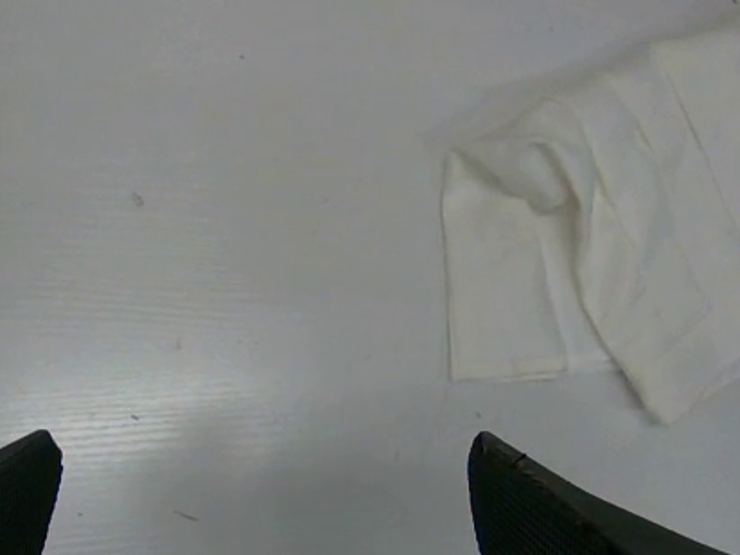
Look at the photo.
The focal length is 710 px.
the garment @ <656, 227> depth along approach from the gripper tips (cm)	24.1
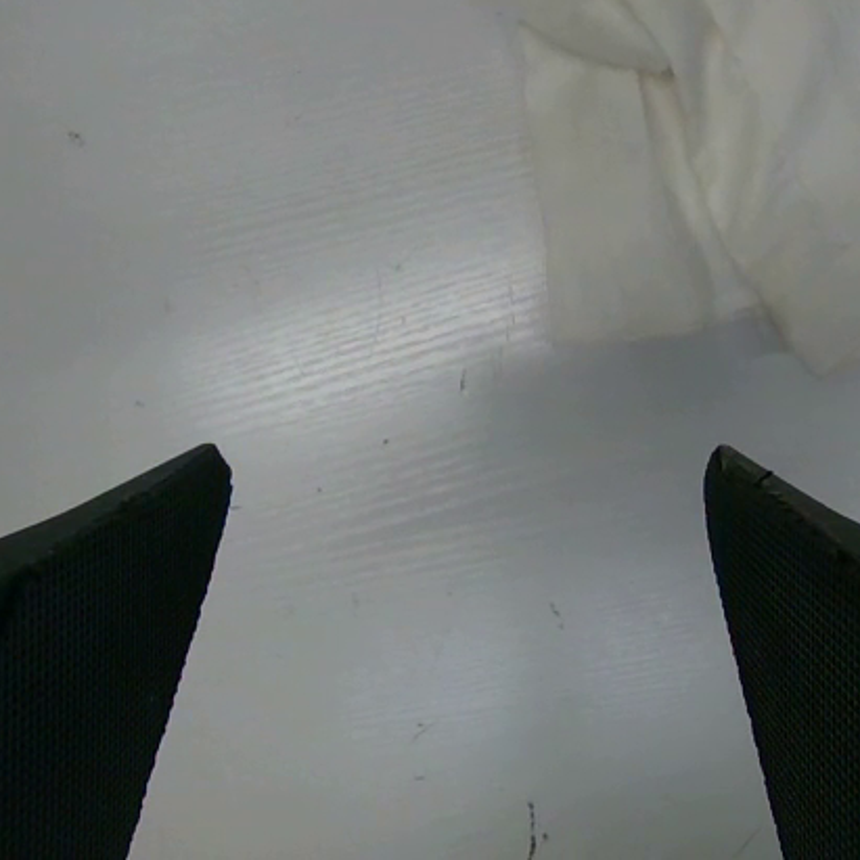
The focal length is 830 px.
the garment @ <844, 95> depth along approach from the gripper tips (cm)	20.0
